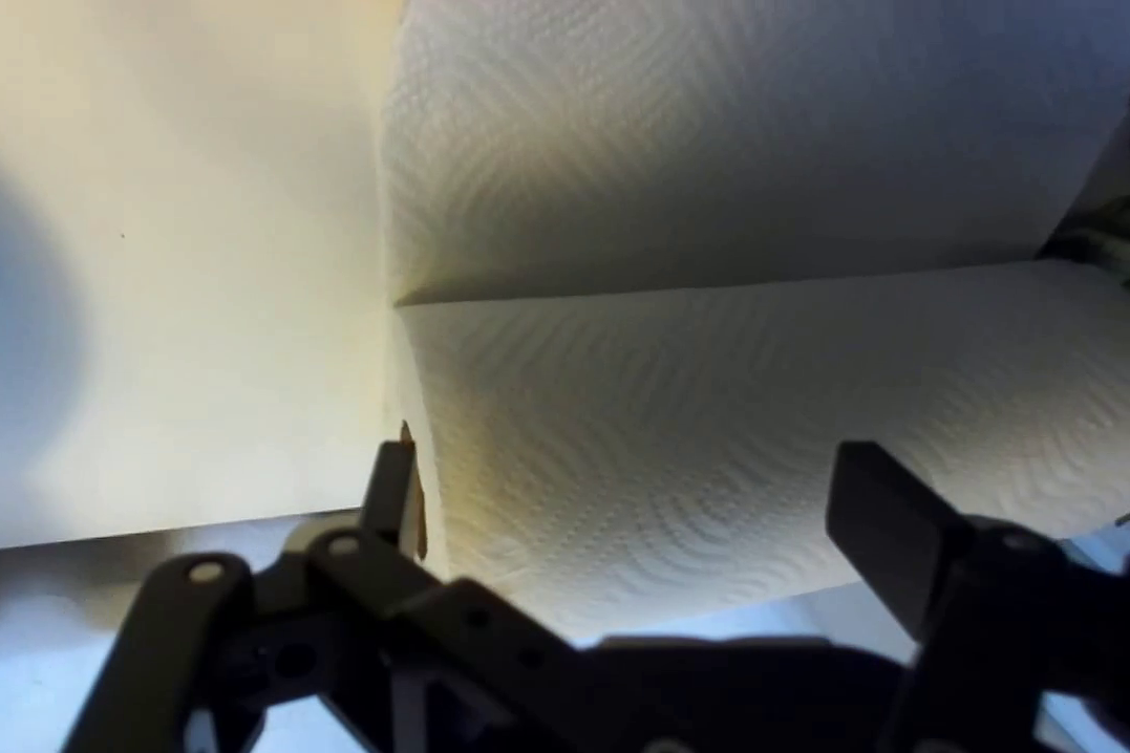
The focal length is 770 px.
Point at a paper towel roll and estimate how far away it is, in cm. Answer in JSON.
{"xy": [632, 417], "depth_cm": 22.8}
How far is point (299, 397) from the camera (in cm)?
27.9
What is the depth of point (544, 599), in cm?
22.4
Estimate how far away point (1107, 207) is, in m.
0.33
